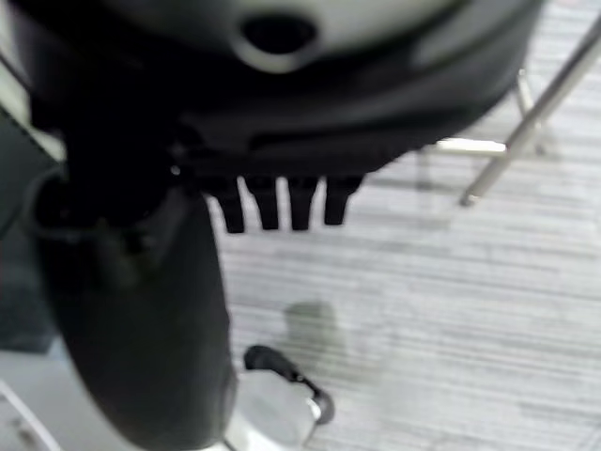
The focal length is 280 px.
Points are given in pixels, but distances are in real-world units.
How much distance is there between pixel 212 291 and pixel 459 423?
0.605 metres

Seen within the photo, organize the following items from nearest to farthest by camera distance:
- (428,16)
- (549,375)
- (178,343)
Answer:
(428,16) < (178,343) < (549,375)

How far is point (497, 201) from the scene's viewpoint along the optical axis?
602 mm

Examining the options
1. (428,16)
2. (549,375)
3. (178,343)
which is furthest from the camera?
(549,375)

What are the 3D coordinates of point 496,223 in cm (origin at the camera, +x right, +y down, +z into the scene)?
(40.5, -2.5, 58.7)

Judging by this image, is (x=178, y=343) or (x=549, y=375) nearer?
(x=178, y=343)

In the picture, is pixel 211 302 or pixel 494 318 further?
pixel 494 318

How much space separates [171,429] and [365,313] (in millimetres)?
530

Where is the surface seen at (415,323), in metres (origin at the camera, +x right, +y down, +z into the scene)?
(0.227, 0.174, 0.560)

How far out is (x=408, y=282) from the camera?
1.891 ft

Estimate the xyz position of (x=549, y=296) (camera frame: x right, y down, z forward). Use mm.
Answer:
(478, 117, 543)

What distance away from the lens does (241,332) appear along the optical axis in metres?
0.569

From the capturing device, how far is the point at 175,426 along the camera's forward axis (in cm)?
7.7

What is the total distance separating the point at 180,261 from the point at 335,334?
21.27 inches

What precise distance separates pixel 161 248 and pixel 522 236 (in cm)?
70.3

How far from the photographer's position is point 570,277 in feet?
1.791

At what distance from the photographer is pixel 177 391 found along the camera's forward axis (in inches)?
2.84

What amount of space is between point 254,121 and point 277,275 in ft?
1.866

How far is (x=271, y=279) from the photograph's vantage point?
0.604m

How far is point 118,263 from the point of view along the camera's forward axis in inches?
2.05

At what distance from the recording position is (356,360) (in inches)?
21.66

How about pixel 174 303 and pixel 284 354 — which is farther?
pixel 284 354

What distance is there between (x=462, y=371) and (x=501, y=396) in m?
0.071
